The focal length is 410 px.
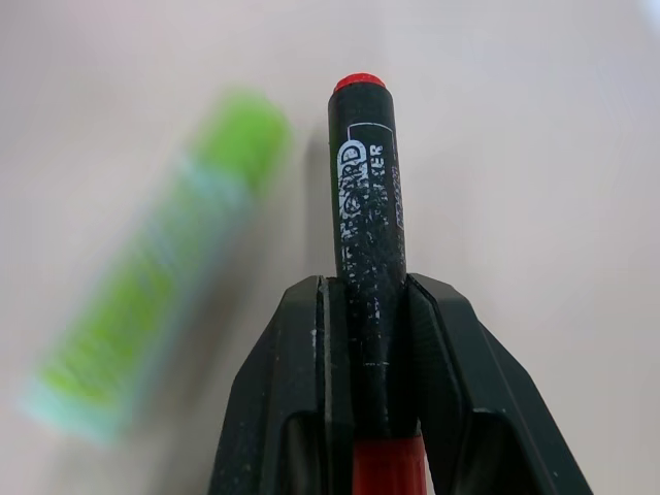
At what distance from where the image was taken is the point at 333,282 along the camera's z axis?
3.33 inches

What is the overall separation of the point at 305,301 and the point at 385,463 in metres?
0.034

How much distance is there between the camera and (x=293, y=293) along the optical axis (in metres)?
0.077

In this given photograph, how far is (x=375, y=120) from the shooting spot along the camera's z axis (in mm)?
101

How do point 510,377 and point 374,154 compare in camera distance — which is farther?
point 374,154

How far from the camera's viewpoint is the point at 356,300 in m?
0.085

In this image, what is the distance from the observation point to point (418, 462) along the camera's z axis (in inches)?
3.04

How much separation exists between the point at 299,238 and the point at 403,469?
2.39 inches

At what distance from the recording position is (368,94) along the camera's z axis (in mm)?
104

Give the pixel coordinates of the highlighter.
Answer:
[164, 277]

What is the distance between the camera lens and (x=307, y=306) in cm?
7.2

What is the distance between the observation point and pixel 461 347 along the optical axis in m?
0.064

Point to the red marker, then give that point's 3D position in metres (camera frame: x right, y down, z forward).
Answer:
[369,217], at (0.010, -0.007, 0.091)

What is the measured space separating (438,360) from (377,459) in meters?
0.026

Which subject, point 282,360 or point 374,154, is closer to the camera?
point 282,360

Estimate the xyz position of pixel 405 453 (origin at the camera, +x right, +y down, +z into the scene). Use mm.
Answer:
(15, 39, 77)

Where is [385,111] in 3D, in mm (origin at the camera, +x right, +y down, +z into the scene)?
(16, -35, 105)

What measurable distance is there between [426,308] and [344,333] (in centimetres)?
1.6
